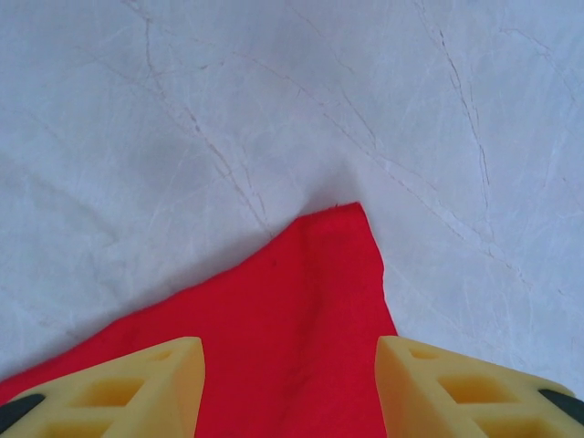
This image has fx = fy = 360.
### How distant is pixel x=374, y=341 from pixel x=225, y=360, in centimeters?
6.9 cm.

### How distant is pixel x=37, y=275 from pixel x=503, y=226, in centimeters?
20.8 cm.

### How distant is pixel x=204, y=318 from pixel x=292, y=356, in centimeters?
4.3 cm.

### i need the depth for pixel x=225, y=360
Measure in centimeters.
14.4 cm.

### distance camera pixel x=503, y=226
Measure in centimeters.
18.3 cm.

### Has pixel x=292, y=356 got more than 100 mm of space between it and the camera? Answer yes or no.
Yes.

